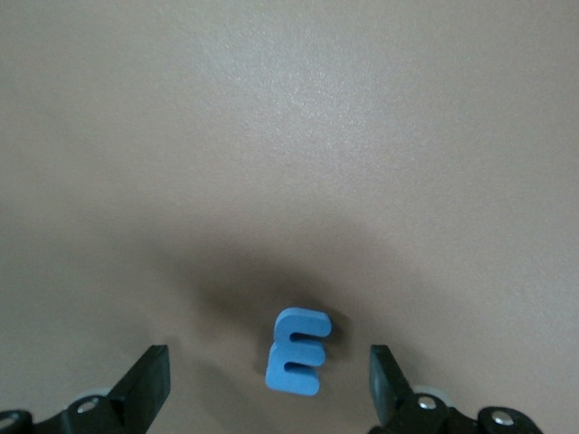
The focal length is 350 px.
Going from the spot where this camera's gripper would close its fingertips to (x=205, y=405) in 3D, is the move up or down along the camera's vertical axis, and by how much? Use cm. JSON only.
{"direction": "down", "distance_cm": 2.4}

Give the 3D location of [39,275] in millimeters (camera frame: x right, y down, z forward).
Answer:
(-115, 25, 158)

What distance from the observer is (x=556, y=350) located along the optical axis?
0.157 meters

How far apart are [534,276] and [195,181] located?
0.509 ft

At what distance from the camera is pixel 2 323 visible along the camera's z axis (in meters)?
0.161

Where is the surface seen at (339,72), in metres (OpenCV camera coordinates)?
(0.020, -0.062, 0.147)

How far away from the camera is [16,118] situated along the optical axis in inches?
5.95

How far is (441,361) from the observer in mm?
159

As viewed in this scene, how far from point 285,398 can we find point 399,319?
6.4 cm

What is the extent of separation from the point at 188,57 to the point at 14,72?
7.6 centimetres

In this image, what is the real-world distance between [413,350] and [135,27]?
0.186 m

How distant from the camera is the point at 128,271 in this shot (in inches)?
6.19

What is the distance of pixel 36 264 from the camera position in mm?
158

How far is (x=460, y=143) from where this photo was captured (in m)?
0.149

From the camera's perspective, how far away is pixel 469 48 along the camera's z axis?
5.69 inches

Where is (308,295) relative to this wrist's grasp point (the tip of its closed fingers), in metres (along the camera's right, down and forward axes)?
(0.018, -0.029, -0.007)

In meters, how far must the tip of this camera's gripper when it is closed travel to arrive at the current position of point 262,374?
0.010

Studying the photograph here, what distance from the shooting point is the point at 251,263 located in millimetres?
156

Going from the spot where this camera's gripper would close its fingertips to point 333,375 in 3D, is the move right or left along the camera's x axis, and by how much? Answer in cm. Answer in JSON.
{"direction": "right", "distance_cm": 2.9}

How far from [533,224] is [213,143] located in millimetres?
144

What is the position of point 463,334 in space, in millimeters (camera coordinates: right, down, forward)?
(78, 51, 158)

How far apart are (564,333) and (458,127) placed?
10.4cm
